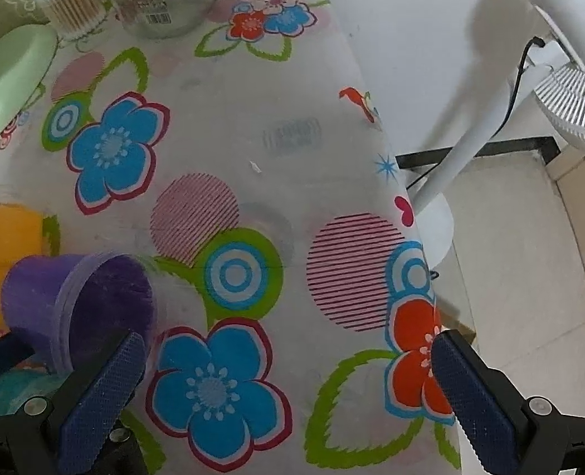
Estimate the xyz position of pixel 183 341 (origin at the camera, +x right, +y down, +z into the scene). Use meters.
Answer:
(-0.059, 0.056, 0.174)

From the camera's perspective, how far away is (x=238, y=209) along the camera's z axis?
0.192 metres

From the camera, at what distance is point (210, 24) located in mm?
238

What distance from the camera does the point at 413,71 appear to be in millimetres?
533

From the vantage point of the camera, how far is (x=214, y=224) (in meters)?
0.191

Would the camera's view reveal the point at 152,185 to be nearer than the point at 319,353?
No

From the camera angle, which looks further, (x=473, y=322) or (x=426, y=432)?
(x=473, y=322)

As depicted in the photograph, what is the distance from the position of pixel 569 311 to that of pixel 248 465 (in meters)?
1.143

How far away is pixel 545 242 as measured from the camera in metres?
0.882

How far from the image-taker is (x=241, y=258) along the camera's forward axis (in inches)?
7.29

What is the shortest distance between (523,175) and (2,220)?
4.094 feet

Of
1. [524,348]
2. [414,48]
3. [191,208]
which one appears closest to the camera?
[191,208]

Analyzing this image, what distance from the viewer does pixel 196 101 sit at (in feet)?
0.706

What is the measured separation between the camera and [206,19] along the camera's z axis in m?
0.240

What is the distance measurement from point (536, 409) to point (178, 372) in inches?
6.54

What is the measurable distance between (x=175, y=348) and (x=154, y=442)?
0.196ft

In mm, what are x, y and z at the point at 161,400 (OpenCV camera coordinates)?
(-72, 91, 165)

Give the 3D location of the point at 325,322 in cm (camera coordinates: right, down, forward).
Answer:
(1.7, 4.4, 17.4)

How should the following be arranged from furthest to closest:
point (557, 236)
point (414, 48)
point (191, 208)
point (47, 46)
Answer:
point (557, 236) > point (414, 48) > point (47, 46) > point (191, 208)

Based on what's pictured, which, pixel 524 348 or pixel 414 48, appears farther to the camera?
pixel 524 348

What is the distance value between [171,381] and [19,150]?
0.233 metres

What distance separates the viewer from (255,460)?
15.5 cm

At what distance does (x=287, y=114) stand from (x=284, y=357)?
14.5 centimetres
